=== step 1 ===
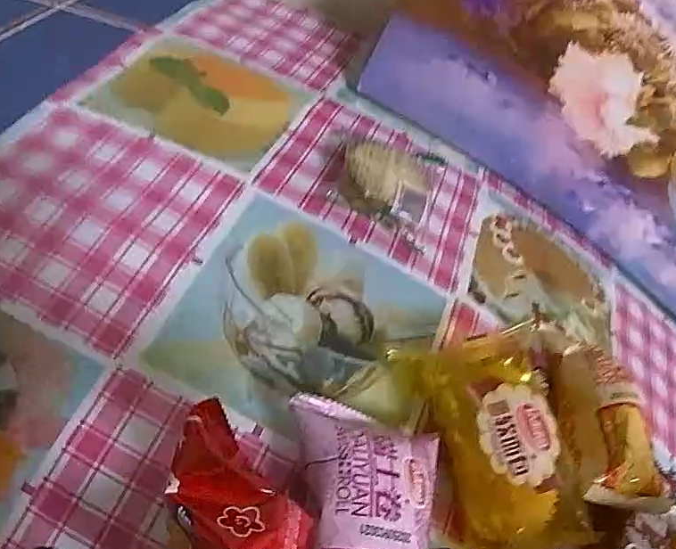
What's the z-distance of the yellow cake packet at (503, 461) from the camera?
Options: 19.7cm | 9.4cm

19.7cm

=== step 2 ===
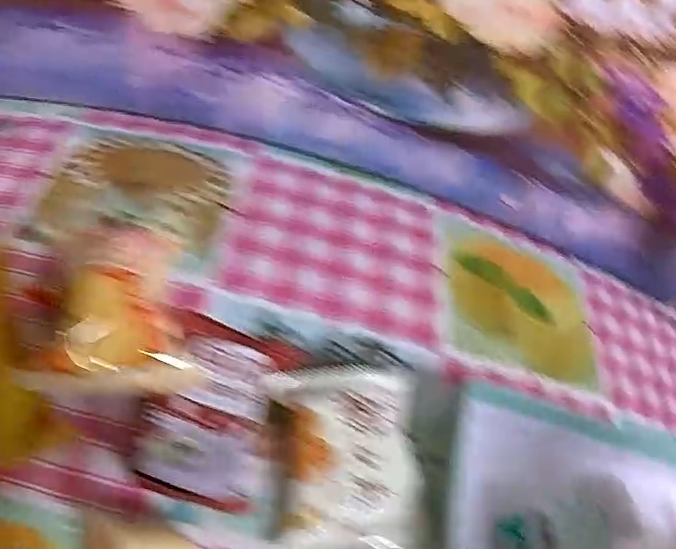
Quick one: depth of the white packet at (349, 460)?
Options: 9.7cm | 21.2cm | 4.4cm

21.2cm

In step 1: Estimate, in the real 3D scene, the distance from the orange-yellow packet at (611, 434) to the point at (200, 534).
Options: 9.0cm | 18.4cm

18.4cm

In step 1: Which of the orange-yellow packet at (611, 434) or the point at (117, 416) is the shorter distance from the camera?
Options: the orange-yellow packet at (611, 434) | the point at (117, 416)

the point at (117, 416)

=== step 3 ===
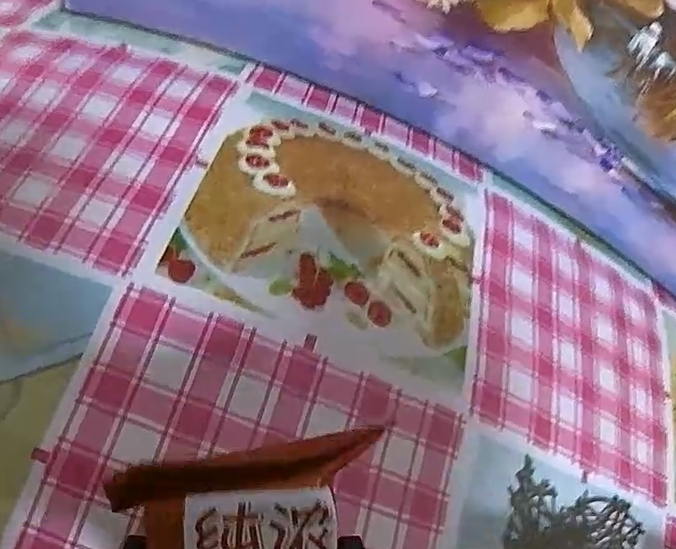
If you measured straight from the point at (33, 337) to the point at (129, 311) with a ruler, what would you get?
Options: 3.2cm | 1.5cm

3.2cm

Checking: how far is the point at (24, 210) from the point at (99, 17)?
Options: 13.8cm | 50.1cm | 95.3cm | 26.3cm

13.8cm

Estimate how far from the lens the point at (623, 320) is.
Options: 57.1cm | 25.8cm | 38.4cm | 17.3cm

25.8cm

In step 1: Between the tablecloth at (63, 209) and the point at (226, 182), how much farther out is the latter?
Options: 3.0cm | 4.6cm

4.6cm

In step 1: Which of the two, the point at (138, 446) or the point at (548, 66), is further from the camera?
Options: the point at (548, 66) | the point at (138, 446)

the point at (548, 66)

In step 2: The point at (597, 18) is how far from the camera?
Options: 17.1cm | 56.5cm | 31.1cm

31.1cm

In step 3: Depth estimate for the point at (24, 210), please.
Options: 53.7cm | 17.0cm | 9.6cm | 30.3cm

17.0cm

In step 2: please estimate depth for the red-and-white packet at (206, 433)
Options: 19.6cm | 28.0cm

19.6cm

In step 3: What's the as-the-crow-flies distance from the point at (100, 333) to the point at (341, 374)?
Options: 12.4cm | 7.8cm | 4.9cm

7.8cm

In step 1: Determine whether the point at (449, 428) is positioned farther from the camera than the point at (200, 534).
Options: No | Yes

Yes

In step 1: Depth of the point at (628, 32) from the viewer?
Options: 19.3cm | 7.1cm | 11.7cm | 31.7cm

31.7cm

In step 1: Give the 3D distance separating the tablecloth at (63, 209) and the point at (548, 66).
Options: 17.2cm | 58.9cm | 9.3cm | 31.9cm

31.9cm

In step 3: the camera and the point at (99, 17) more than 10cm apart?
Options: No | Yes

Yes

